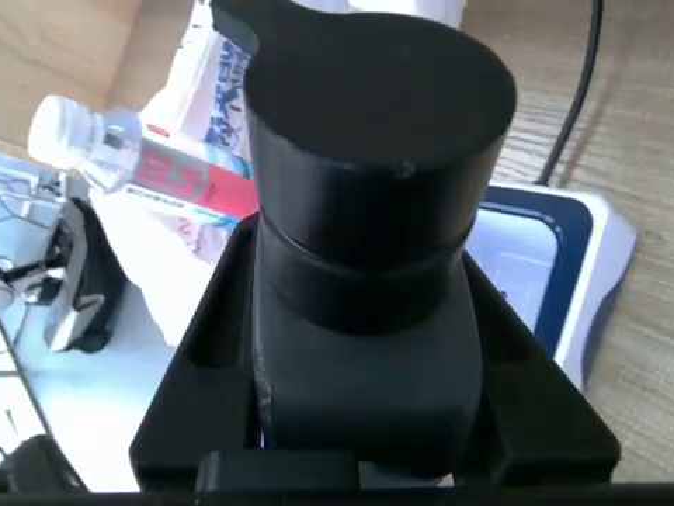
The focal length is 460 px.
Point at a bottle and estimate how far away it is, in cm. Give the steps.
Position in the image: (141, 163)
Opposite edges: (133, 198), (157, 128)
Apparent size = √((157 − 133)² + (198 − 128)²) = 74 px
Actual size ≈ 4.7 cm
Distance from the camera = focal length × actual size ÷ apparent size = 460 × 4.7 ÷ 74 = 29.2 cm
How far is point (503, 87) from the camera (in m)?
0.060
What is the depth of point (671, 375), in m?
0.206
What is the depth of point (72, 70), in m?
0.654
